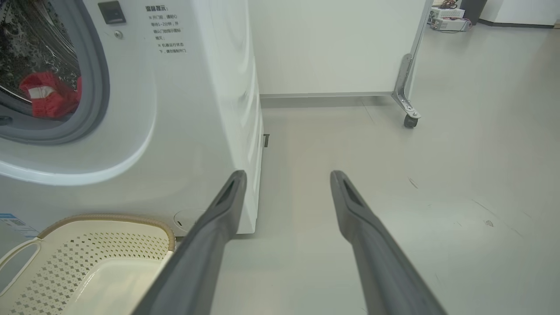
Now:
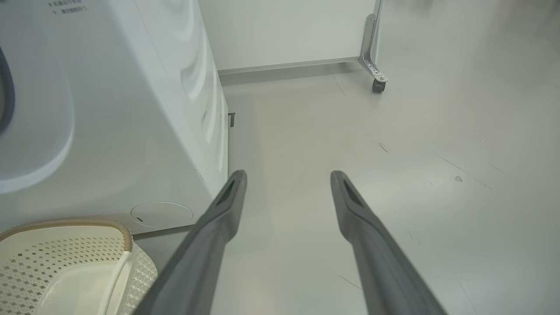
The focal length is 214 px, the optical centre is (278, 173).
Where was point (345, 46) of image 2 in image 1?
[379, 81]
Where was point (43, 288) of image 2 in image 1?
[83, 274]
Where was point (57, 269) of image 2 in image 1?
[98, 259]
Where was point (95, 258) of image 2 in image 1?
[133, 253]
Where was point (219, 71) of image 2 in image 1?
[261, 95]
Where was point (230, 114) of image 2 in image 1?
[265, 135]
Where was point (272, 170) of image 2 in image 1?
[300, 192]
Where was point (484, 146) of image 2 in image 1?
[517, 192]
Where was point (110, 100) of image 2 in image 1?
[184, 121]
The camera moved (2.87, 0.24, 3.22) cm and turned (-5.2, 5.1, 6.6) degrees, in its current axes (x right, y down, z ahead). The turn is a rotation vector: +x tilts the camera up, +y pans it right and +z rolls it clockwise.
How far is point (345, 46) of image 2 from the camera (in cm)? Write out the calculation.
Match in image 1: (379, 81)
Lens distortion: small
Without the rotation = (379, 81) rotated by (5.2, -5.1, -6.6) degrees = (348, 51)
Parallax in y = 51 − 46 = 5 px, too small to triangulate
Depth ≈ 82.3 cm
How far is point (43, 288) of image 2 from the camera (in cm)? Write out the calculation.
Match in image 1: (83, 274)
Lens distortion: too large to triangulate
Depth ≈ 39.4 cm
